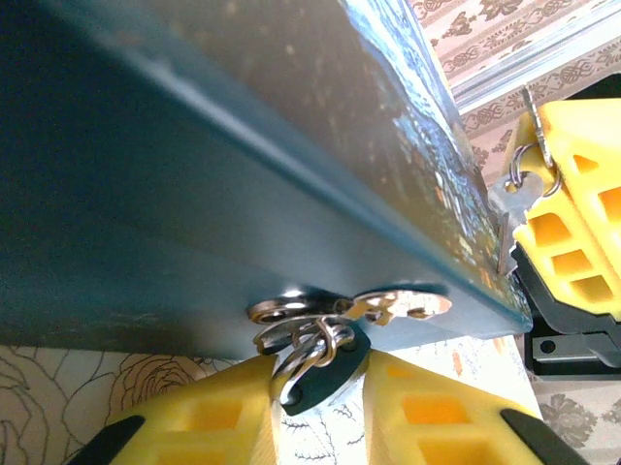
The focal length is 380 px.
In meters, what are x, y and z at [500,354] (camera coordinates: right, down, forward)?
(0.209, 0.136, 0.420)

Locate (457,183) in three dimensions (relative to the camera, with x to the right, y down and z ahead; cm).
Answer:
(3.1, -1.1, 8.1)

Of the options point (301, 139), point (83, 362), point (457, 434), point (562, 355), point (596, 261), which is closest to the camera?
point (301, 139)

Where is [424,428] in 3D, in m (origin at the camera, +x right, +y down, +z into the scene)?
(0.018, 0.031, 0.059)

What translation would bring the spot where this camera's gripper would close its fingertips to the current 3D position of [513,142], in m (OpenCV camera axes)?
(0.056, -0.060, 0.014)

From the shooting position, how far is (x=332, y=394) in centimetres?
8.3

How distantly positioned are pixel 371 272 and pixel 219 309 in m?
0.03

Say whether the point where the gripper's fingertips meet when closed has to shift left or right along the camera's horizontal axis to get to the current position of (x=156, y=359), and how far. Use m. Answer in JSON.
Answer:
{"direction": "left", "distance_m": 0.040}

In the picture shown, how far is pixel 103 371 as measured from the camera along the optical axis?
0.08 metres

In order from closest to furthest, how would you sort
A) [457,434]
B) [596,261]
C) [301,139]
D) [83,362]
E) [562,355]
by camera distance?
1. [301,139]
2. [457,434]
3. [83,362]
4. [596,261]
5. [562,355]

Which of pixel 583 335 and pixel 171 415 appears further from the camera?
pixel 583 335

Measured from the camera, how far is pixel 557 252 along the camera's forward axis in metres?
0.11

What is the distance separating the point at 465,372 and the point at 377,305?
0.889 feet

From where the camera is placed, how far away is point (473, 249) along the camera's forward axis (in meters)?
0.07

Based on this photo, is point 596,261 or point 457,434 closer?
point 457,434

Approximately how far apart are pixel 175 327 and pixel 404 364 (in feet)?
0.16

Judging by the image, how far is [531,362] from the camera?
0.16 m

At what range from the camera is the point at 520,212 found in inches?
3.75

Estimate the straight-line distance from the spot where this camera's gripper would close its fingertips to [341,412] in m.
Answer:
0.06

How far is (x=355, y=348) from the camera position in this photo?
8.5 cm

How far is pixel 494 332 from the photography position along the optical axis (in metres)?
0.10

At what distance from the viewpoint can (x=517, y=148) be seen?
103 mm

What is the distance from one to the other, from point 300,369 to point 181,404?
0.02m

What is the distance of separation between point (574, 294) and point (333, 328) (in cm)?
8.8

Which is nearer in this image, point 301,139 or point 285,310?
point 301,139

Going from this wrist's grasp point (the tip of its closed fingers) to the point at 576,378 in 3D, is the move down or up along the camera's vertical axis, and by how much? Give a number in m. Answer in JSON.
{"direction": "down", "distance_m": 0.023}
